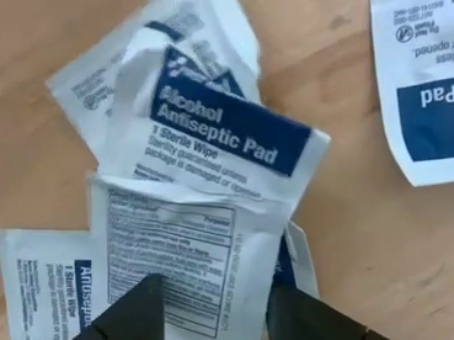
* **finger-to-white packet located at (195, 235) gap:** 2.0 cm
